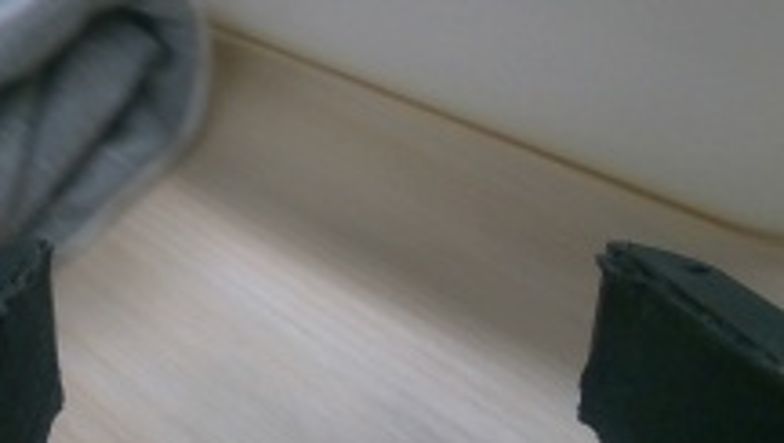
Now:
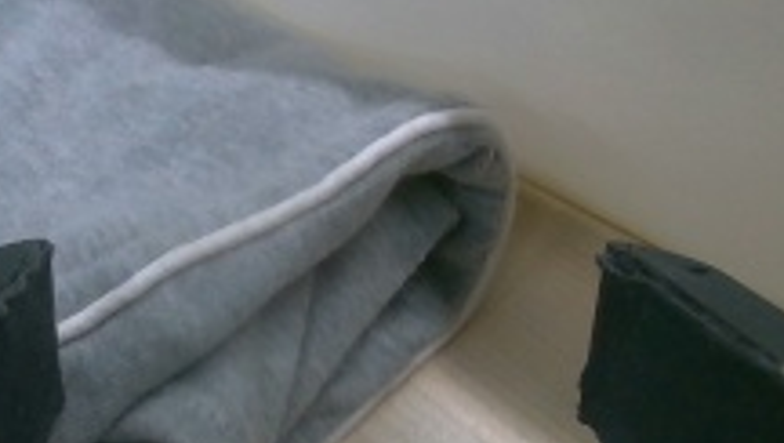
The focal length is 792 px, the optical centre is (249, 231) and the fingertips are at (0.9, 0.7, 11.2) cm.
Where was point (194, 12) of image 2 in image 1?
out of view
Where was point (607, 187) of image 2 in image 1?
[293, 26]
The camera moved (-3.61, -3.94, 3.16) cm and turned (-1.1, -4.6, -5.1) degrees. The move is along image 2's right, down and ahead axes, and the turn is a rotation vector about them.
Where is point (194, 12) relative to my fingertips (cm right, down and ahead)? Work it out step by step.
Match in image 1: out of view, so can't triangulate
Depth by eye ≈ 17.8 cm
Right of the camera = (x - centre x) * depth / focal length = (194 - 249) * 17.8 / 792 = -1.2 cm
Down from the camera = (y - centre y) * depth / focal length = (12 - 231) * 17.8 / 792 = -4.9 cm
Offset = (right, down, depth) - fingertips = (-1.2, -4.9, 17.8) - (0.9, 0.7, 11.2) = (-2.1, -5.6, 6.6) cm
Between the fingers? no
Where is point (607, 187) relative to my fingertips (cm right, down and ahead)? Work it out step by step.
Match in image 1: (293, 26)
Lens distortion: small
Without the rotation = (293, 26) rotated by (1.1, 4.6, 5.1) degrees = (377, 15)
Disparity in x = 377 - 607 = -230 px
Pixels from centre = 377 - 249 = 128 px
Depth = (focal length * move right - pixels from centre * move ahead) / disparity = (792 * (-3.61) - 128 * 3.16) / (-230) = (-2859.12 - 404.48) / (-230) = -3263.6 / (-230) = 14.2 cm
Right of the camera = (x - centre x) * depth / focal length = (607 - 249) * 14.2 / 792 = 6.4 cm
Down from the camera = (y - centre y) * depth / focal length = (187 - 231) * 14.2 / 792 = -0.8 cm
Offset = (right, down, depth) - fingertips = (6.4, -0.8, 14.2) - (0.9, 0.7, 11.2) = (5.5, -1.5, 3.0) cm
Between the fingers? no
